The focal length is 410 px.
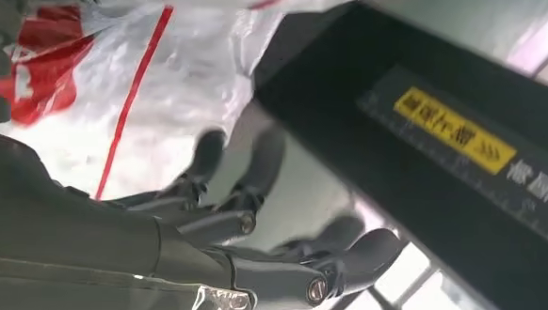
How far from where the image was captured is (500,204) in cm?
24.9

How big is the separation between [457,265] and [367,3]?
25.8cm

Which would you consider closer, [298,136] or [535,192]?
[535,192]

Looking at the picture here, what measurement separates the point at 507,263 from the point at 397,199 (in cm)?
7.5

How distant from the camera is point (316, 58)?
0.373 m

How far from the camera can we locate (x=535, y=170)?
0.250 meters

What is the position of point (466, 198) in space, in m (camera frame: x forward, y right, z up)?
(0.260, 0.125, -0.028)

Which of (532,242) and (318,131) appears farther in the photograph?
(318,131)

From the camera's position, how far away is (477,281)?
235mm

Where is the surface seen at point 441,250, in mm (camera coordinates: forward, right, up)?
(251, 105, -60)

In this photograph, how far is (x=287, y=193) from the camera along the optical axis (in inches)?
22.71

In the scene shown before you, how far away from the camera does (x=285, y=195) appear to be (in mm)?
577

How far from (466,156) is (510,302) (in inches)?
3.74

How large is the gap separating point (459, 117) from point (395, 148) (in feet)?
0.165

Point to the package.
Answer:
(174, 69)

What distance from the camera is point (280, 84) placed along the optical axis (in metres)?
0.376

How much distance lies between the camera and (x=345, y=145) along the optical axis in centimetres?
31.6
